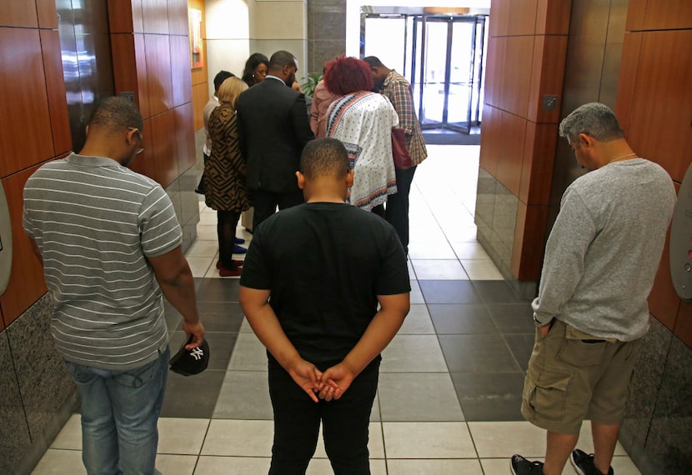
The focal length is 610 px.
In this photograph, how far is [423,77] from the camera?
13117 mm

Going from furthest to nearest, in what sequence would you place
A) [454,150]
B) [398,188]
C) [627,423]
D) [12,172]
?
[454,150], [398,188], [627,423], [12,172]

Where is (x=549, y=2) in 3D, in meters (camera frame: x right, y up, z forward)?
(1.37, 1.60, 4.16)

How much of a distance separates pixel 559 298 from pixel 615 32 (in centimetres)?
213

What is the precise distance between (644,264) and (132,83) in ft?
11.4

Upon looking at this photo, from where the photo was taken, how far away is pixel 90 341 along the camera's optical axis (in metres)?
2.02

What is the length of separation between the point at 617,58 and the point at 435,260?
96.5 inches

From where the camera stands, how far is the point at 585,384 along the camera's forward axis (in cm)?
233

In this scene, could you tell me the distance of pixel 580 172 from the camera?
3.96m

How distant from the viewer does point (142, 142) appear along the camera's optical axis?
2.12 m

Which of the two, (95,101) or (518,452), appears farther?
(95,101)

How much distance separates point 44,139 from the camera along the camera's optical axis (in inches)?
106

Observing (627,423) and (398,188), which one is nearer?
(627,423)

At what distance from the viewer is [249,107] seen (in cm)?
430

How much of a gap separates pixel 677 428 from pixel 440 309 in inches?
83.4

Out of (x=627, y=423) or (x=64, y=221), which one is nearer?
(x=64, y=221)

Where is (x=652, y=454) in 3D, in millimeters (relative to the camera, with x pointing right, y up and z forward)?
(1326, -940, 2656)

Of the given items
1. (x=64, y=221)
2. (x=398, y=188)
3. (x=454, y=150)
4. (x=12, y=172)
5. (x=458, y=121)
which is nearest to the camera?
(x=64, y=221)

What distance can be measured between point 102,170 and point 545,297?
157cm

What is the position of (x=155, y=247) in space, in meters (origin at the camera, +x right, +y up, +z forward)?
(-0.60, -0.03, 1.93)

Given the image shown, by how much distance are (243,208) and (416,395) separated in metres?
2.23

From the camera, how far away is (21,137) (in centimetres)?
251

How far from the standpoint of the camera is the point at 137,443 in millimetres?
2180
